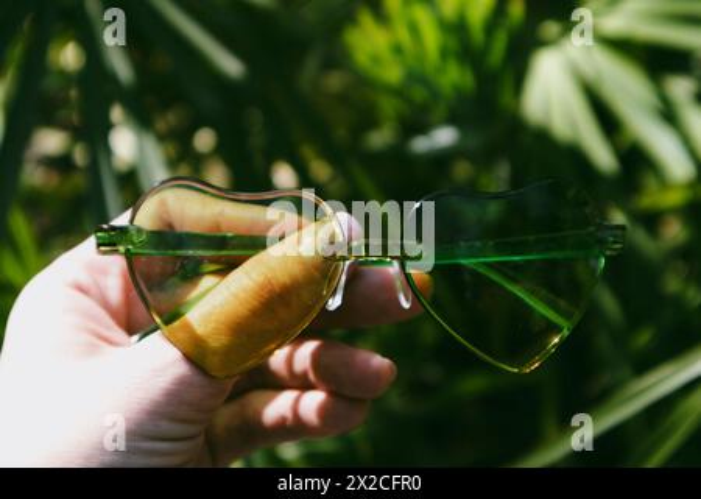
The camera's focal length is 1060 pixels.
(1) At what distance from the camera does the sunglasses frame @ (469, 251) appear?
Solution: 31 cm.
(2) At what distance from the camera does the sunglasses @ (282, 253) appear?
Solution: 28 cm.
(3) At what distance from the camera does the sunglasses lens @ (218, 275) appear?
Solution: 28 cm.
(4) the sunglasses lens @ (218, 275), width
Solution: 6 cm.
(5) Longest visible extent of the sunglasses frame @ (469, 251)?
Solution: 15 cm.
